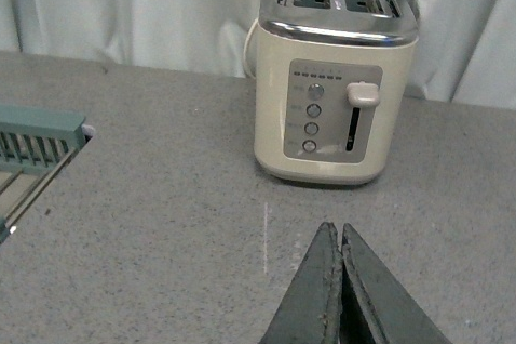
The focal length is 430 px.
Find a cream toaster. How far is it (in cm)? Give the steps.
Position in the image: (337, 32)
Opposite edges: (256, 69), (405, 81)
Size in pixels = sqrt((405 - 256)**2 + (81 - 69)**2) = 149 px
Physical size ~ 14.2 cm
Depth = focal length * physical size / size in pixels = 430 * 14.2 / 149 = 41.0 cm
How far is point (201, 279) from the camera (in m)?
0.372
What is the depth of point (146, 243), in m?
0.399
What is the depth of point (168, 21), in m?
0.660
